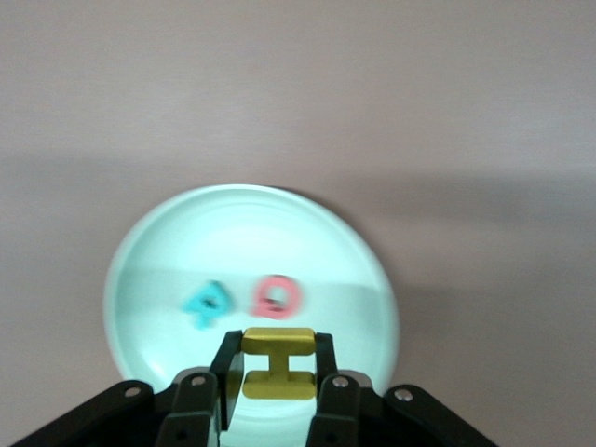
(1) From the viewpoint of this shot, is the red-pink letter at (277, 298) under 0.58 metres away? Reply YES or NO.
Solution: YES
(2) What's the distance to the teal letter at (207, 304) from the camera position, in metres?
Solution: I'd say 0.268 metres.
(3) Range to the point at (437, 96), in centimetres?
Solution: Somewhere near 23.0 centimetres.
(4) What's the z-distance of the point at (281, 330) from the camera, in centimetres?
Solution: 15.4 centimetres, roughly.
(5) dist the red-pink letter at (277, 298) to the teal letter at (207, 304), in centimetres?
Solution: The distance is about 5.3 centimetres.
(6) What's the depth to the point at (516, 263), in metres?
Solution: The point at (516, 263) sits about 0.243 metres away.
